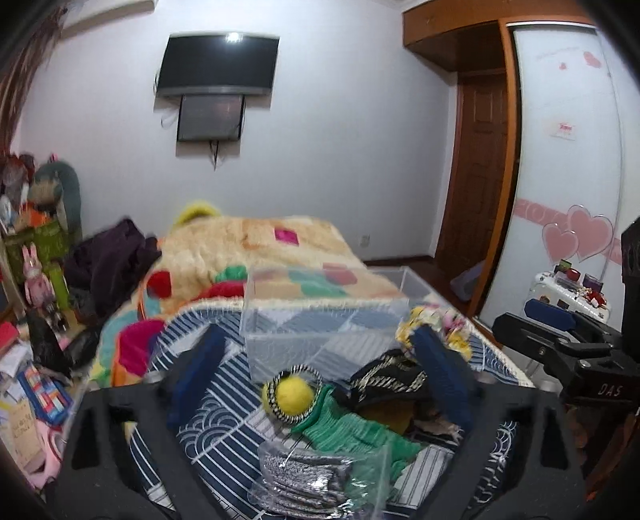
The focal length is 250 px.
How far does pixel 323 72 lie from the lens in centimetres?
132.5

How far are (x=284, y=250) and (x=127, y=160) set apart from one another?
125.5cm

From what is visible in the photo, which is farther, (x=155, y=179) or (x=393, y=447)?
(x=155, y=179)

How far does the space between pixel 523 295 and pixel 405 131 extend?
1513 millimetres

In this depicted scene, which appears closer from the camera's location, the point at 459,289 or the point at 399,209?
the point at 459,289

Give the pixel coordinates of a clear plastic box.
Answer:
(320,320)

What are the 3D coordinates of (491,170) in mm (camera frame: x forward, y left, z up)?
(1574, -1415, 727)

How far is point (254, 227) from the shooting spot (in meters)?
0.832

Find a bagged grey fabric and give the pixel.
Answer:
(308, 480)

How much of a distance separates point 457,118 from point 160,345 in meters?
2.595

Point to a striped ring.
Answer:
[289,394]

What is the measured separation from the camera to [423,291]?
0.337 m

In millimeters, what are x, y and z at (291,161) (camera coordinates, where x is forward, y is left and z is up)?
(1512, 186, 637)

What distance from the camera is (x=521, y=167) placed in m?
0.914

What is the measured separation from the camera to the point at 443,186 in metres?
2.096

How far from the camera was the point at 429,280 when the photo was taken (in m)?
2.004

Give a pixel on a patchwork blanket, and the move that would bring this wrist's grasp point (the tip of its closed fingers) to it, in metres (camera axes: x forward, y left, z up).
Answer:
[256, 248], offset (0.602, 0.193, 0.066)

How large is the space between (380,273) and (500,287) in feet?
3.898

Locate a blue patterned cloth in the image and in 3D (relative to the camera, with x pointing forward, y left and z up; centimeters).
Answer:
(216, 424), at (17.5, 9.6, -15.4)

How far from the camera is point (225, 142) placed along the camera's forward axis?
1298 millimetres

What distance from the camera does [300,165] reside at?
5.075ft
